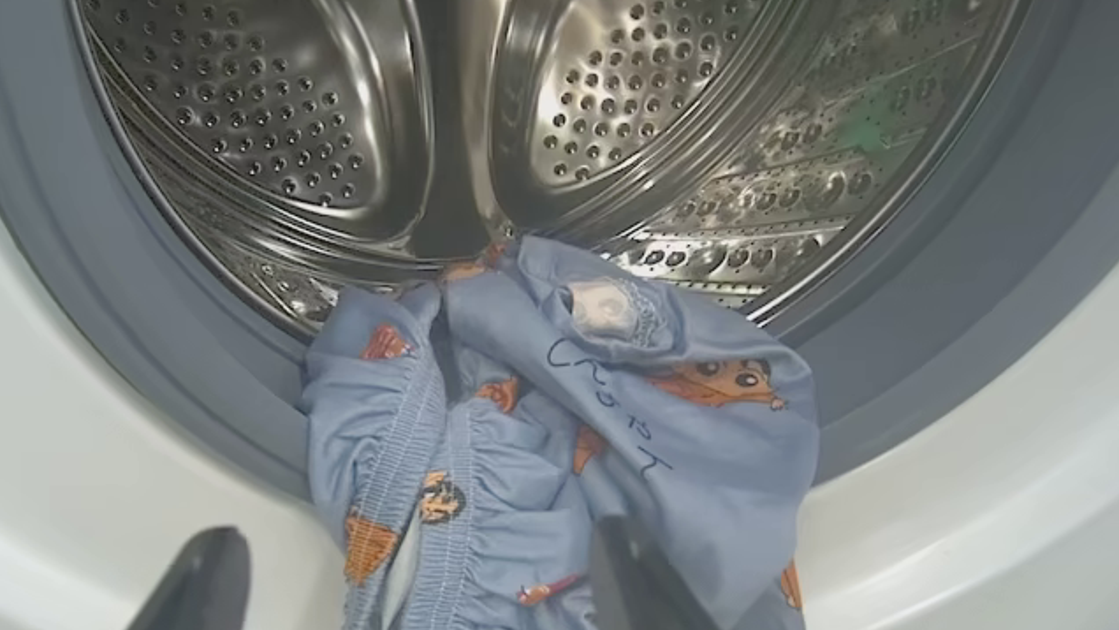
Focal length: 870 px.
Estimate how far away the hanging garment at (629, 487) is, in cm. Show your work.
Physical size ≈ 15.5 cm
Edges: (311, 503), (814, 478)
Size in the image = √((814 - 311)² + (503 - 478)²) = 504 px
Distance = focal length × physical size / size in the image = 870 × 15.5 / 504 = 26.8 cm
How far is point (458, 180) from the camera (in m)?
0.610
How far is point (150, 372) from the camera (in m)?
0.229
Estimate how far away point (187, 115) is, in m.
0.569
